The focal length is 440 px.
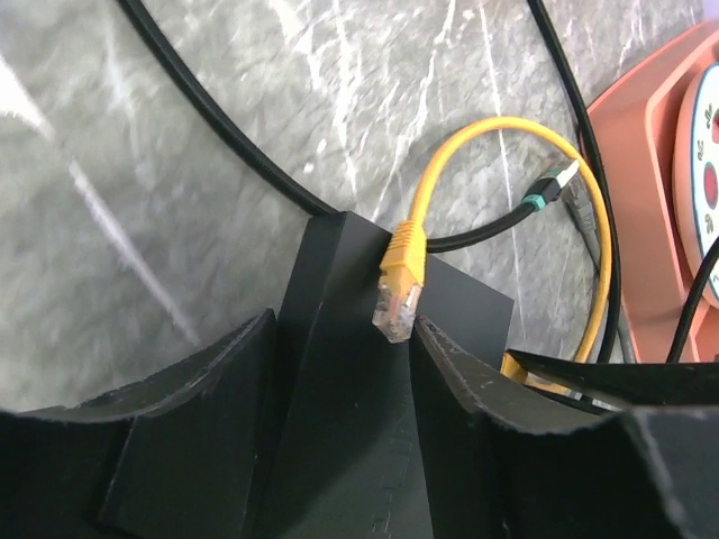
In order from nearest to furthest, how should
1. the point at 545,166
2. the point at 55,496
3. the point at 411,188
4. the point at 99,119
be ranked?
the point at 55,496 < the point at 99,119 < the point at 411,188 < the point at 545,166

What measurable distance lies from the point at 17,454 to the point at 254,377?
0.079 meters

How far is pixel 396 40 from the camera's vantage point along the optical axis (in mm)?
193

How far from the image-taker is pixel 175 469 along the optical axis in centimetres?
7.1

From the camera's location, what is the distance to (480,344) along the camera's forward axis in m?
0.184

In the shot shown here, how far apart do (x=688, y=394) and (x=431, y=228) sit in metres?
0.115

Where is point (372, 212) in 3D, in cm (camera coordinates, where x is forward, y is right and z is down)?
(18.3, 0.6, -2.5)

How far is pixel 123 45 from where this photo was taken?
0.419ft

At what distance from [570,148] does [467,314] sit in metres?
0.147

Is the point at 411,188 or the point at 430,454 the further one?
the point at 411,188

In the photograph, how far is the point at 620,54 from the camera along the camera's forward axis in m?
0.331

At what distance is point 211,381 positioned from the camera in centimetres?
8.8

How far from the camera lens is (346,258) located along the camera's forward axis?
143 mm

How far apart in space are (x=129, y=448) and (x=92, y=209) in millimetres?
90

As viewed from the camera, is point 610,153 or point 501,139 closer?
point 501,139

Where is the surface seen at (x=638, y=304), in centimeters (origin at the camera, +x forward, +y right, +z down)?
(31.1, 20.1, 2.3)

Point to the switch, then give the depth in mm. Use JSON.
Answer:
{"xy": [338, 427], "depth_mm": 140}

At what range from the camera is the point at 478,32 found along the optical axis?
0.227 m
